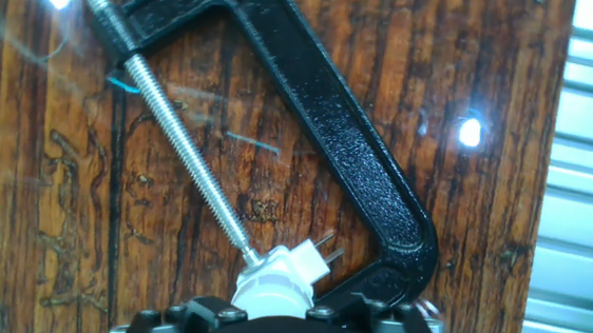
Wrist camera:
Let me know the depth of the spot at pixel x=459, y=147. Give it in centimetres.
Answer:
Somewhere near 35.8 centimetres.
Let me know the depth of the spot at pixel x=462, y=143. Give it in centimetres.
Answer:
Somewhere near 35.8 centimetres.
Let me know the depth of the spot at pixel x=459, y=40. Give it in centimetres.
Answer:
Somewhere near 35.7 centimetres.
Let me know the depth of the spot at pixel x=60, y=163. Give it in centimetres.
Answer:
Somewhere near 35.9 centimetres.
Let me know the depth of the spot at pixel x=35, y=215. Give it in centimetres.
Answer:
Somewhere near 35.9 centimetres.
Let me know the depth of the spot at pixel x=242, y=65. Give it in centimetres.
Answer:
Somewhere near 35.7 centimetres.
